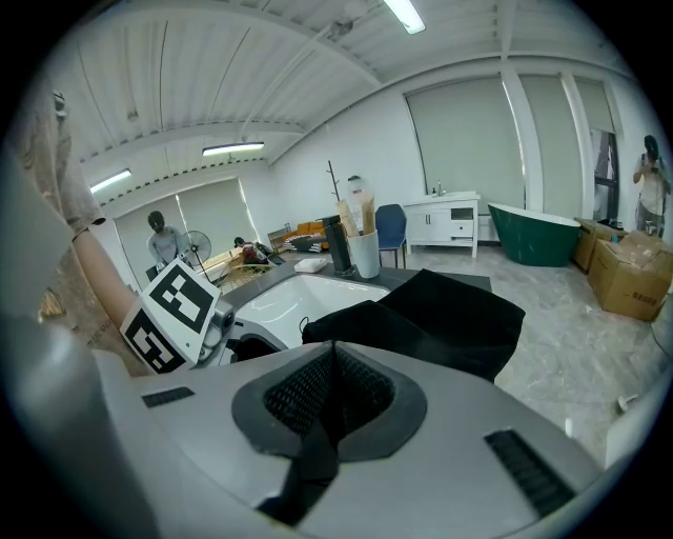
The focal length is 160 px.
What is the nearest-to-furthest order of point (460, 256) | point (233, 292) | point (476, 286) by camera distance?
point (476, 286), point (233, 292), point (460, 256)

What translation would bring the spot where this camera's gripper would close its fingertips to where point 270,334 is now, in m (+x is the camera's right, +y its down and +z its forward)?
(-0.088, 0.047, 0.105)

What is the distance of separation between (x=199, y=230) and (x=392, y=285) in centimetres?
478.6

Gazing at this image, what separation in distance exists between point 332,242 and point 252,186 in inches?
192.17

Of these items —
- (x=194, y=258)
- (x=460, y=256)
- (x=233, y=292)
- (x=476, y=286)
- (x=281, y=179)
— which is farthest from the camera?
(x=281, y=179)

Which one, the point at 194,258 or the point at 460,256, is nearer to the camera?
the point at 460,256

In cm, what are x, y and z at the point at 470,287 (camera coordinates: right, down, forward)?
(26.8, 4.4, 26.0)

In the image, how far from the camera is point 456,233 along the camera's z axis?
1777 millimetres

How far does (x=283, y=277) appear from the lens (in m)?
0.635

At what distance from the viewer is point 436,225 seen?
1.905 meters

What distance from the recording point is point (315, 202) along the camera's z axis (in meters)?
3.778

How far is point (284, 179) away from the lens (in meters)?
4.112

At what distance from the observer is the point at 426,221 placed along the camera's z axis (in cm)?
197.4

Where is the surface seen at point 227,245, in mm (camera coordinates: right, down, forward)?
(-3000, -551, 3882)

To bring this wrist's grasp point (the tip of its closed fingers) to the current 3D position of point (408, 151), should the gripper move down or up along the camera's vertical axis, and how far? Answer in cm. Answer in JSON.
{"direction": "up", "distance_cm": 190.6}

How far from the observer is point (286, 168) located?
3.889 meters

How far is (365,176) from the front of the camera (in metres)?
2.746

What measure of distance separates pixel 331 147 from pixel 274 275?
332.7cm

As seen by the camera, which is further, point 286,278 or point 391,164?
point 391,164

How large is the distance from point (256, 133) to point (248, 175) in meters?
1.941

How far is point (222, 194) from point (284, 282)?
4.594m

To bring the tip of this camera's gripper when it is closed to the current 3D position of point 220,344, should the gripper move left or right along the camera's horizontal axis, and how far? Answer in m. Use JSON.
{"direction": "left", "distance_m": 0.110}

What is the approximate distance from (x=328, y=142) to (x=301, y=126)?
0.762m

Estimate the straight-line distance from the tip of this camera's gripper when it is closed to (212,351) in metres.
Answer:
0.113

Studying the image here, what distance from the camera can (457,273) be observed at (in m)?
1.559

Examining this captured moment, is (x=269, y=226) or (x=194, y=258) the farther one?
(x=269, y=226)

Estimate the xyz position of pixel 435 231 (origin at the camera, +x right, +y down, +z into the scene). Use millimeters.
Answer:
(1366, -475, 1943)
